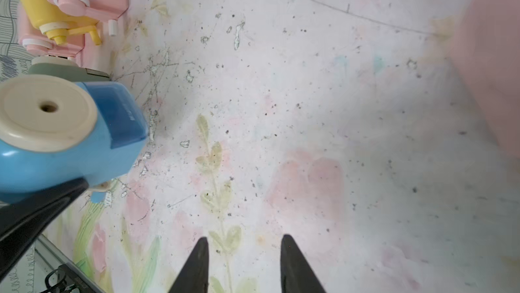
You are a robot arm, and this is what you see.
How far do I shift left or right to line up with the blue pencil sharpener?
left: 4.1 inches
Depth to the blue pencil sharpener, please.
about 4.9 inches
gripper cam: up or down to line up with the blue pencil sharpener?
up
